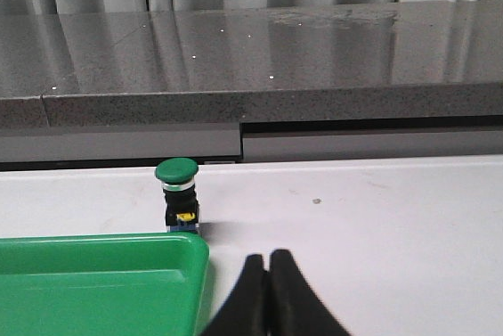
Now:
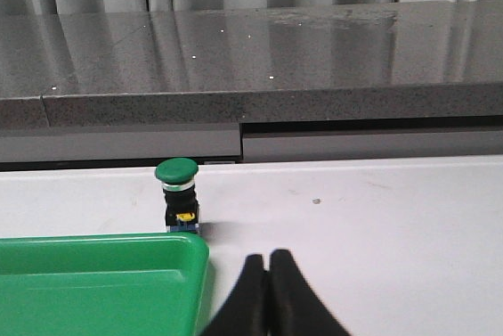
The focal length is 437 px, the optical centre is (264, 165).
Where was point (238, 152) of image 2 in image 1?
[238, 152]
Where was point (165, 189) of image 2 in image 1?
[165, 189]
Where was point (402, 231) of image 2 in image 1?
[403, 231]
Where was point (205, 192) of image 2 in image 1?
[205, 192]
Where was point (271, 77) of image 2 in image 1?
[272, 77]
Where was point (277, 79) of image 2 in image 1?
[277, 79]
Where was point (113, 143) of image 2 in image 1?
[113, 142]
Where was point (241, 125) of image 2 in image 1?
[241, 125]
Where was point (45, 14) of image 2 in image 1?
[45, 14]
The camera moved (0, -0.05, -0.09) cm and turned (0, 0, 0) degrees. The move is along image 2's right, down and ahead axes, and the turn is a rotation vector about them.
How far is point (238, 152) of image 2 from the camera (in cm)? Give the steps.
Same point in image 1: (238, 152)
Lens distortion: small
With the camera's turn undone = (238, 152) rotated by (0, 0, 0) degrees = (238, 152)
Shift in x = 238 - 238 = 0 px, too small to triangulate
Depth by eye ≈ 56.5 cm
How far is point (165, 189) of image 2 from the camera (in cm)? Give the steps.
Same point in image 1: (165, 189)
Lens distortion: small
With the camera's turn undone = (165, 189) rotated by (0, 0, 0) degrees = (165, 189)
Shift in x = 165 - 165 = 0 px, too small to triangulate
Depth by eye ≈ 39.0 cm
